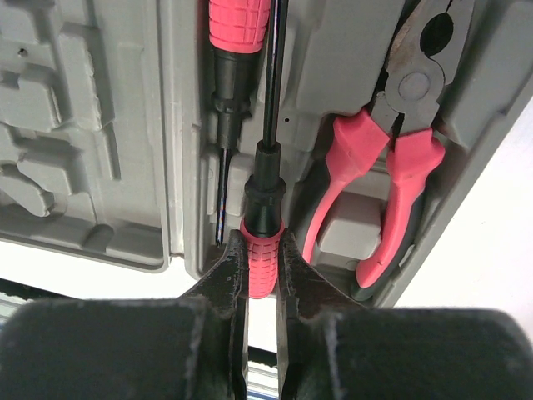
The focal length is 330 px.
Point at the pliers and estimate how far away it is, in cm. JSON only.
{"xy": [428, 42], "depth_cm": 10.8}
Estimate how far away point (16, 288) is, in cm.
27.8
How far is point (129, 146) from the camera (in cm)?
16.4
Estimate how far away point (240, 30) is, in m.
0.108
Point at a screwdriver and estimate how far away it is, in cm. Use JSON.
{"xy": [237, 21], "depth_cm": 10.6}
